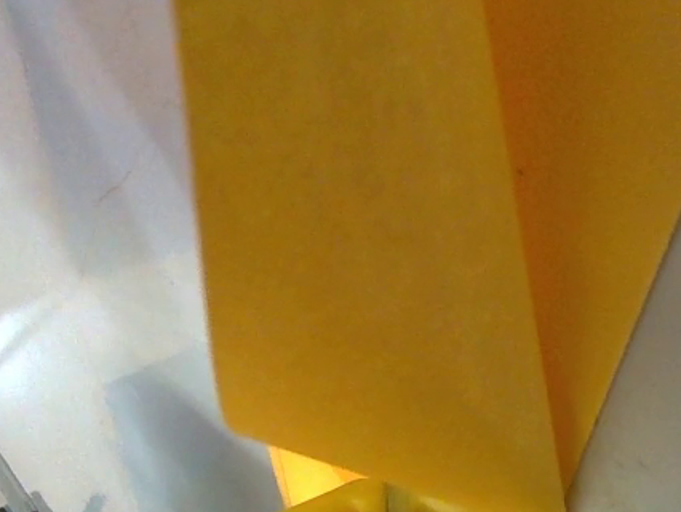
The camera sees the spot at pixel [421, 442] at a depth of 7.9 centimeters.
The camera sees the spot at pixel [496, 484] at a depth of 7.4 centimeters.
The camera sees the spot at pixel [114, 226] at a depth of 15.2 centimeters.
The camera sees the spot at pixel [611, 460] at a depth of 6.1 centimeters.
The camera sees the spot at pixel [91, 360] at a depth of 20.7 centimeters.
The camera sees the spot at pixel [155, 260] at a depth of 13.8 centimeters.
